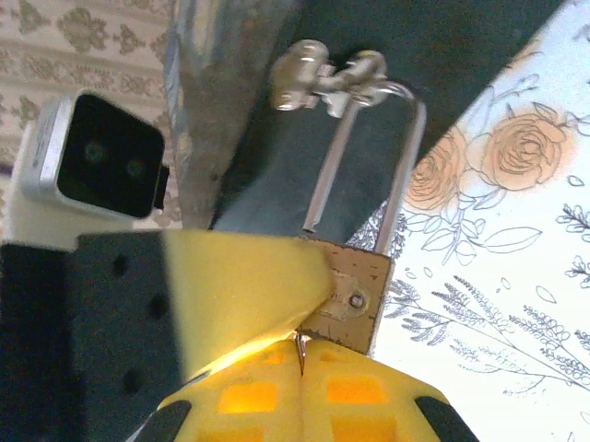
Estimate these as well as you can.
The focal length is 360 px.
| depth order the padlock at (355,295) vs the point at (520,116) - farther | the point at (520,116) |
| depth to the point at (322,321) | 3.7 in |
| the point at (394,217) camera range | 4.2 in |
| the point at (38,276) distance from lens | 4.0 in |
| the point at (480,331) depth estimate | 5.3 in |
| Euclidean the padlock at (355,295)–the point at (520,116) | 3.5 in |
